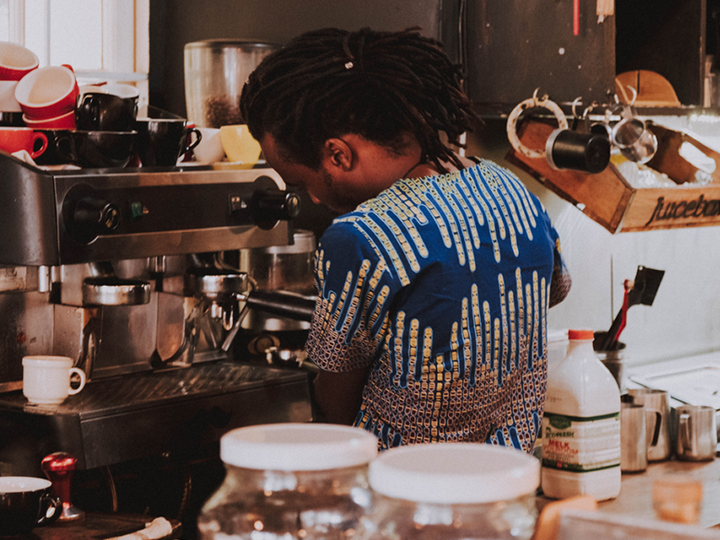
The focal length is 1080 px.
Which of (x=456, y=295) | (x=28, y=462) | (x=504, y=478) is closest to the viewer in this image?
(x=504, y=478)

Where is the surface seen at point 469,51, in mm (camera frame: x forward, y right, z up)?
(2593, 265, 526)

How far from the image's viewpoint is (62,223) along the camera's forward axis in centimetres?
183

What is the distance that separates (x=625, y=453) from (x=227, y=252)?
3.33 ft

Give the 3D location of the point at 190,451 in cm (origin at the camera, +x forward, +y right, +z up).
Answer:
(227, -35, -38)

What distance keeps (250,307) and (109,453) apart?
0.48 m

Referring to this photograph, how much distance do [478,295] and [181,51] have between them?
1593mm

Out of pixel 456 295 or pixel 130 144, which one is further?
pixel 130 144

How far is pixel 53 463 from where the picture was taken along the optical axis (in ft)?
5.69

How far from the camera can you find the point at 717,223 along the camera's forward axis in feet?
9.39

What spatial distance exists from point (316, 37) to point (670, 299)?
6.69 ft

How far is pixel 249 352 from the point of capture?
2487mm

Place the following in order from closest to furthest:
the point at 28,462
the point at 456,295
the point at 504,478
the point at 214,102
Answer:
the point at 504,478, the point at 456,295, the point at 28,462, the point at 214,102

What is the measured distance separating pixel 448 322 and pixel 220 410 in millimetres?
648

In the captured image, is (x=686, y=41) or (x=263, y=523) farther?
(x=686, y=41)

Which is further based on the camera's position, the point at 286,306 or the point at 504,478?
the point at 286,306

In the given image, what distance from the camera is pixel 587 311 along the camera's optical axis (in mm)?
3106

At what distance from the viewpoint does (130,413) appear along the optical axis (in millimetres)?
1941

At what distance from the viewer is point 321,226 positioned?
2.74 m

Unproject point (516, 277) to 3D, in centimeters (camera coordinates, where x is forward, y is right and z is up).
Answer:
(169, 24, -1)

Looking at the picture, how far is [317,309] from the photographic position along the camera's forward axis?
5.46 ft

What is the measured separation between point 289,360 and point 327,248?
853mm

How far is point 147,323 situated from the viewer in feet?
7.39
